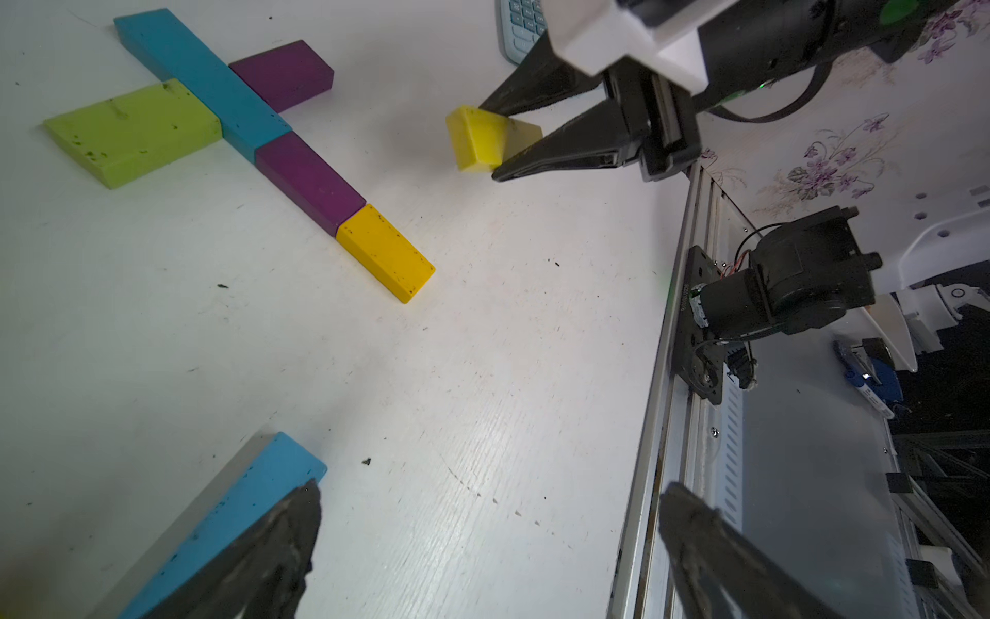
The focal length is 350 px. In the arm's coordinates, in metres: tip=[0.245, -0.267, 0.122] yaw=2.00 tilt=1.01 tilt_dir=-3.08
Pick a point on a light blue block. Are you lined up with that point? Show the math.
Light blue block: pixel (225, 529)
Spot straight below the gripper: (383, 492)
Offset right in the picture: about -0.066 m
Offset up in the picture: about -0.013 m
Picture right, in the arm's axes = (cos(yaw), sin(yaw)) = (cos(2.00), sin(2.00)) = (-0.416, 0.909)
Picture up, in the arm's axes = (-sin(yaw), cos(yaw)) = (-0.909, -0.416)
Move = offset right * picture right + offset up * picture up = -0.066 * (-0.416, 0.909) + (-0.013) * (-0.909, -0.416) = (0.039, -0.055) m
Target = tip + move = (0.245, -0.267) + (0.039, -0.055) = (0.284, -0.322) m
Distance to move = sqrt(0.039^2 + (-0.055)^2) = 0.067 m
Lined up (within 0.02 m)? 0.067 >= 0.02, so no
